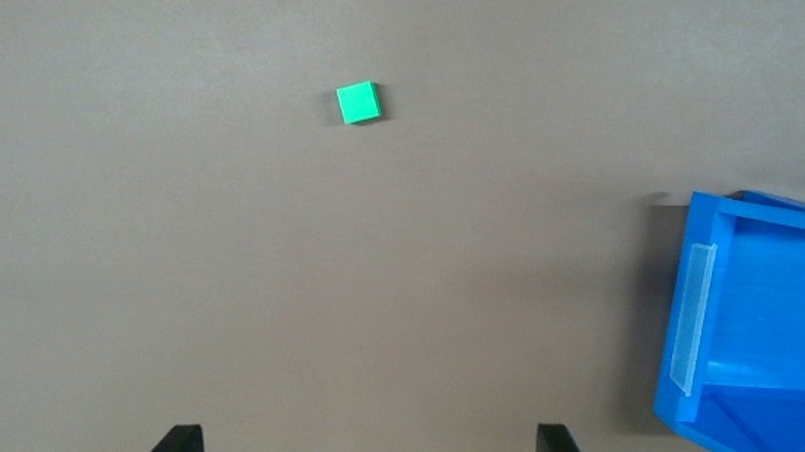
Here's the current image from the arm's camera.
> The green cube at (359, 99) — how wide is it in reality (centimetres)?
Roughly 3.9cm.
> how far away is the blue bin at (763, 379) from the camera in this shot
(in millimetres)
Roughly 625mm.
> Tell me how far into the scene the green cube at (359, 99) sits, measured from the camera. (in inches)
Roughly 21.6in.
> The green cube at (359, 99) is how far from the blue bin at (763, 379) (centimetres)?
Roughly 53.6cm.
